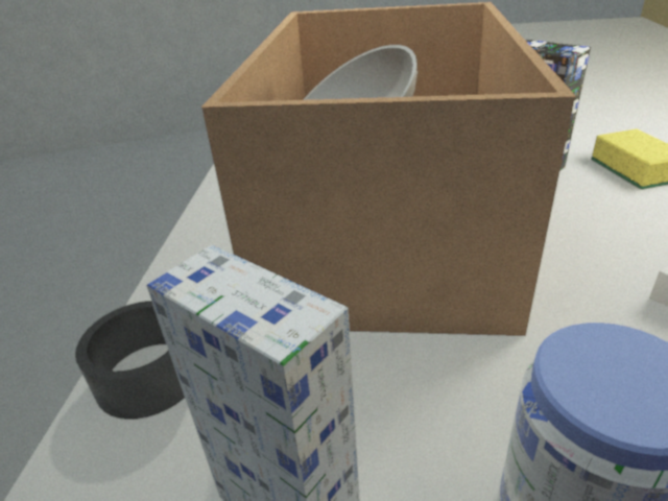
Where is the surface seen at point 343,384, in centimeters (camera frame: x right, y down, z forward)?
(0.5, 6.4, 24.3)

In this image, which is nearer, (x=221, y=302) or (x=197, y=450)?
(x=221, y=302)

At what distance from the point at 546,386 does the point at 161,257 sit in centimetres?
48.4

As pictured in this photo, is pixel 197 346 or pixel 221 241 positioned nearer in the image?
pixel 197 346

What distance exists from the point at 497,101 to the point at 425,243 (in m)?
0.125

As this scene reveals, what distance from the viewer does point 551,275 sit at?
53.2 centimetres

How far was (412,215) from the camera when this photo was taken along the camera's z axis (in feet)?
1.318

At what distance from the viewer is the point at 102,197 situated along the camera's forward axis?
2595mm

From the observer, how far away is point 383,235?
1.362ft

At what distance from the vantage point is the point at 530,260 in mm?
414

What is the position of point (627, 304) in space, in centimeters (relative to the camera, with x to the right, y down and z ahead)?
(28.4, 5.2, 48.8)

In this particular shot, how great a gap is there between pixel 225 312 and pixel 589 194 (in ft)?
1.948

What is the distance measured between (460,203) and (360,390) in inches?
6.86

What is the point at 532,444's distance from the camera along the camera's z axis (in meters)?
0.247

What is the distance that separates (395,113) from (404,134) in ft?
0.056

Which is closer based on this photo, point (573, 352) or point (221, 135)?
point (573, 352)

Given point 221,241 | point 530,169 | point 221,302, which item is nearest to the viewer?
point 221,302

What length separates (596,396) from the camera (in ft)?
0.752

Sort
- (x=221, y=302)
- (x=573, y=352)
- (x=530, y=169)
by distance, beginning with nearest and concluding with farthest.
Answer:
(x=221, y=302), (x=573, y=352), (x=530, y=169)

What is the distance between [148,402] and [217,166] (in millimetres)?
196

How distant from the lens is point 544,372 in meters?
0.242

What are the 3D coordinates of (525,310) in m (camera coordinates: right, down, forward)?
(0.168, 0.053, 0.444)

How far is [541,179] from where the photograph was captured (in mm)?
373
